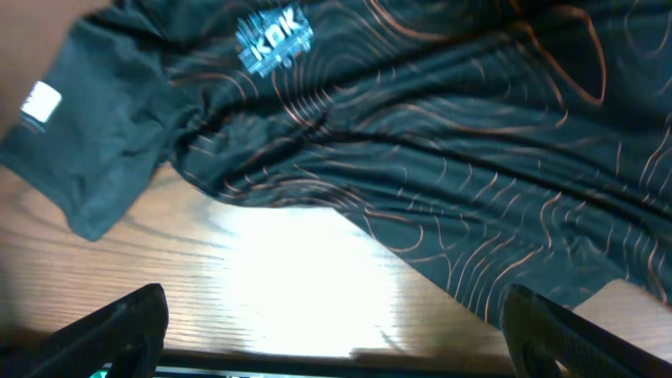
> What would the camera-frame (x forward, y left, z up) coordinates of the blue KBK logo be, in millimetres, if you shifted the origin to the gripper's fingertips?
212, 52, 172
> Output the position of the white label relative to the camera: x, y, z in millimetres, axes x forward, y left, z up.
345, 296, 89
